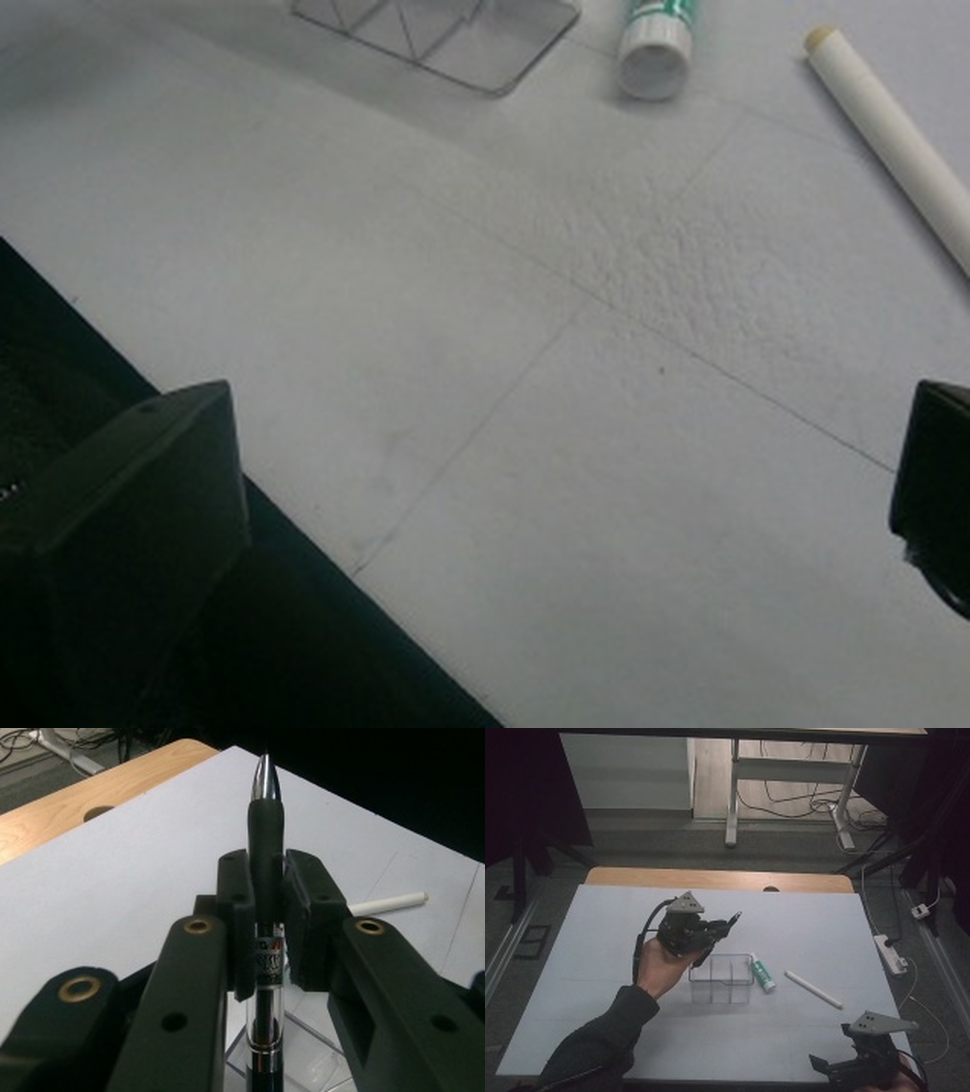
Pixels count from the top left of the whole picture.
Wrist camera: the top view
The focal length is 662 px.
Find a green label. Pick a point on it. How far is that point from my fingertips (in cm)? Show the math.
Where the fingertips would meet: at (557, 401), depth ≈ 11.2 cm
Green label: at (655, 37), depth ≈ 21.8 cm
Ahead = object depth − fingertip depth = 21.8 − 11.2 = 10.6 cm
Right of the fingertips ≈ 4.2 cm
Down from the fingertips ≈ -11.5 cm
Distance = √(ahead² + right² + down²) = √(10.6² + 4.2² + (-11.5)²) = 16.2 cm
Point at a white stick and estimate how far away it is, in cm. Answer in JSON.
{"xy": [953, 213], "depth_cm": 18.9}
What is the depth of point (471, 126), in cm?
24.8
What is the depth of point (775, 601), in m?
0.16
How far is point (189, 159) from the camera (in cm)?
26.6
